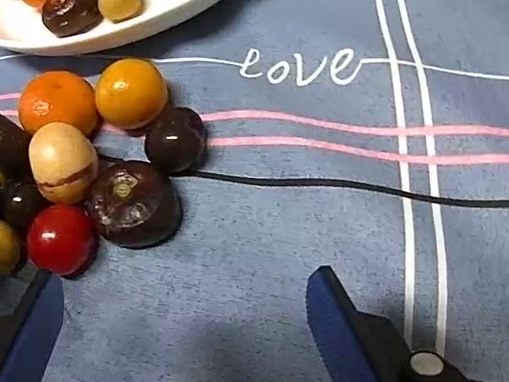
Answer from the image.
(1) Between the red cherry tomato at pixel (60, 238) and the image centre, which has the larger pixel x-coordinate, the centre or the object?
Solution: the centre
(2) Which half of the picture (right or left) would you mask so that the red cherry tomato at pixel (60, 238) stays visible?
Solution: right
